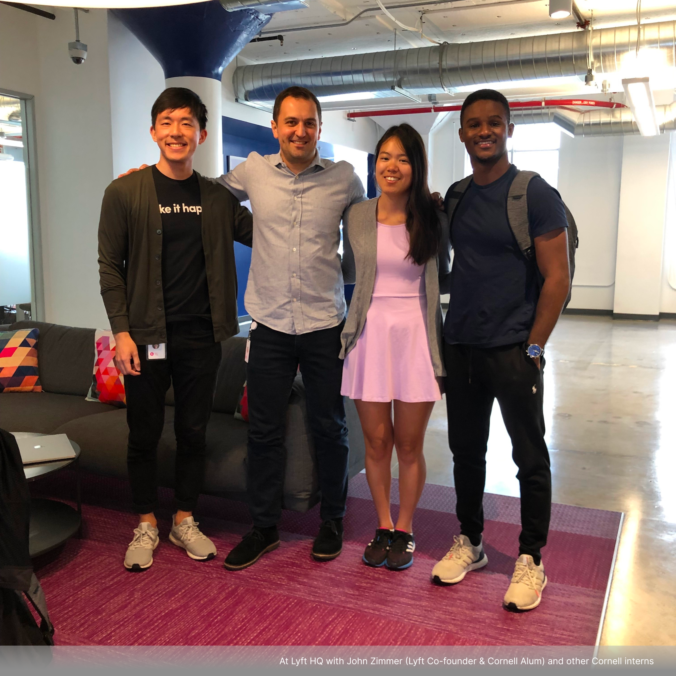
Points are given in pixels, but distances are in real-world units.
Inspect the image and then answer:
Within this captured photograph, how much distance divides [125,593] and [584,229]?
10.8 meters

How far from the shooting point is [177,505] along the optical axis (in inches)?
106

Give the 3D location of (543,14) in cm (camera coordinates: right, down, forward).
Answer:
(206, -324, 662)

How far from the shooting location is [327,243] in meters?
2.46

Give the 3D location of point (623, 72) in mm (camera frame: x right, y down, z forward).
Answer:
(2607, -2422, 6031)

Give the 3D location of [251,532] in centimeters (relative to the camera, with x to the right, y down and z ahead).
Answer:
(-35, 78, 266)

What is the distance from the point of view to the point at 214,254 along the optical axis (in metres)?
2.49

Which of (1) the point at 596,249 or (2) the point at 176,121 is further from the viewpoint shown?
(1) the point at 596,249

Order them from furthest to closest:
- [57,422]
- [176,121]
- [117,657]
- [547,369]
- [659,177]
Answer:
1. [659,177]
2. [547,369]
3. [57,422]
4. [176,121]
5. [117,657]

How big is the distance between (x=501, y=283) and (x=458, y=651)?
45.8 inches

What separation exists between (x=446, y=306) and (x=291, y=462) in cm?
998

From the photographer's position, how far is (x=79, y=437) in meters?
3.08

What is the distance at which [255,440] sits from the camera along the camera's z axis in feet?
8.43

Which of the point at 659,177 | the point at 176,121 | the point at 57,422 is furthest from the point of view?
the point at 659,177

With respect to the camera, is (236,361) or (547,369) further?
(547,369)

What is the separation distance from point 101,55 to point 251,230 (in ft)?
13.5

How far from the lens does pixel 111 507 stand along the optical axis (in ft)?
10.3

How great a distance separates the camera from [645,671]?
1.96 meters

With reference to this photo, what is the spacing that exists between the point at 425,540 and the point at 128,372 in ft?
4.67

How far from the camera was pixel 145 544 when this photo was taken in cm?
258

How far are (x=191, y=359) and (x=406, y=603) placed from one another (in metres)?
1.18

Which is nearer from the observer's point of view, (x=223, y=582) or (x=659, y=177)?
(x=223, y=582)

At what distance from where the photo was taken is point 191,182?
2.52 m
